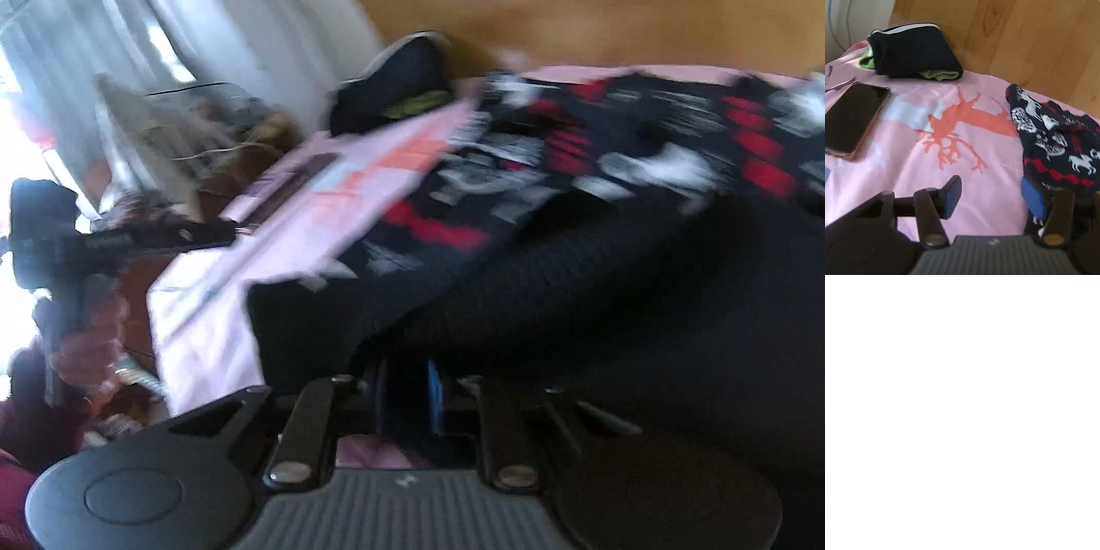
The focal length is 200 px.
does the wooden board at pixel (1030, 10) exceed 40 in in distance from the camera
Write 1 for yes and 0 for no.
0
does the phone at pixel (848, 120) exceed 7.3 in in distance from the camera
Write 1 for yes and 0 for no.
1
does the pink bedspread at pixel (914, 131) exceed 14 in in distance from the camera
Write 1 for yes and 0 for no.
0
does the surface at (844, 58) exceed 9 in in distance from the camera
Write 1 for yes and 0 for no.
1
does the surface at (919, 163) exceed 20 in in distance from the camera
Write 1 for yes and 0 for no.
0
does the surface at (1076, 184) exceed 4.1 in in distance from the camera
Write 1 for yes and 0 for no.
1
what depth is the surface at (977, 10) at
In inches, please.
17.7
Compare the depth of the surface at (898, 40) and the surface at (938, 166). Which is farther?
surface at (898, 40)
